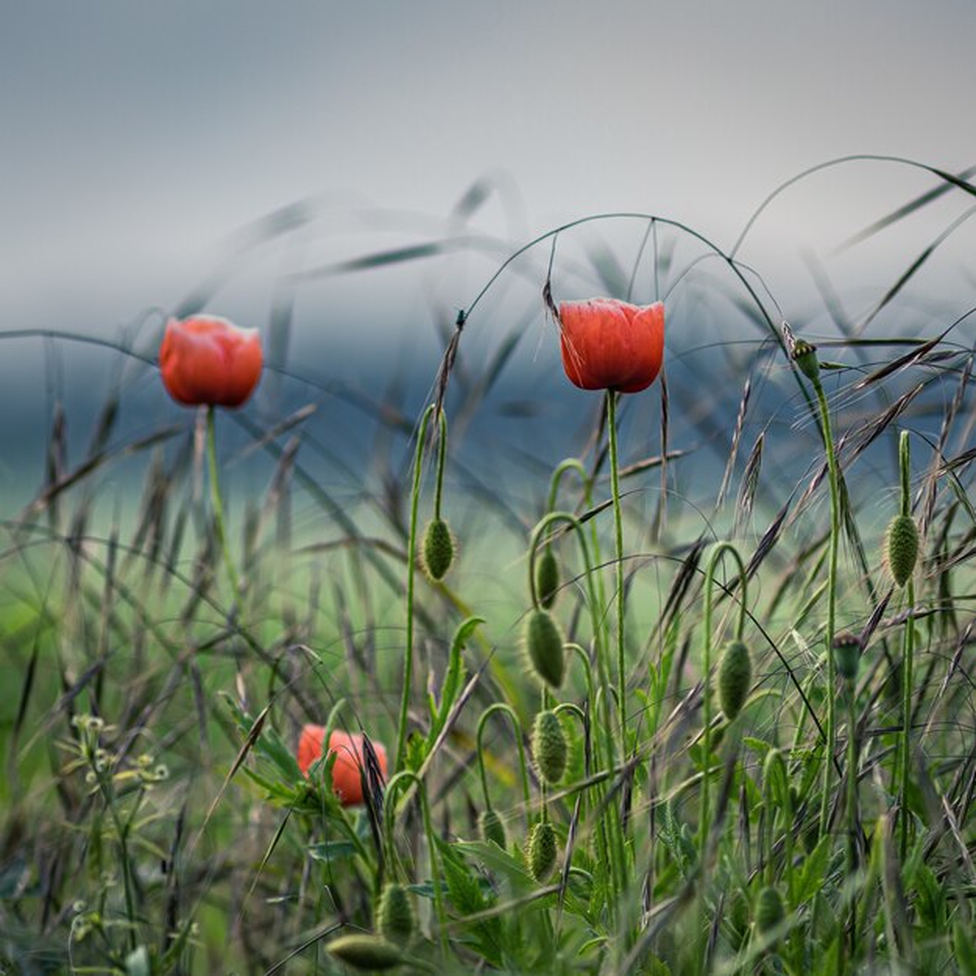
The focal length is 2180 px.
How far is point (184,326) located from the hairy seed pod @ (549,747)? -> 0.343 m.
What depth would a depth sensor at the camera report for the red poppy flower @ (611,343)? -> 0.696 m.
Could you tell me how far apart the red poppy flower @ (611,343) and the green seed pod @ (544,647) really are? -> 0.135 m.
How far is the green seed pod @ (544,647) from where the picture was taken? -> 0.597 m.
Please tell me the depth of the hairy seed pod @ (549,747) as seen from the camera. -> 0.618 m.
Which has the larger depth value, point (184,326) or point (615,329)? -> Point (184,326).
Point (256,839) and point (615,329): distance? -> 0.280 m.
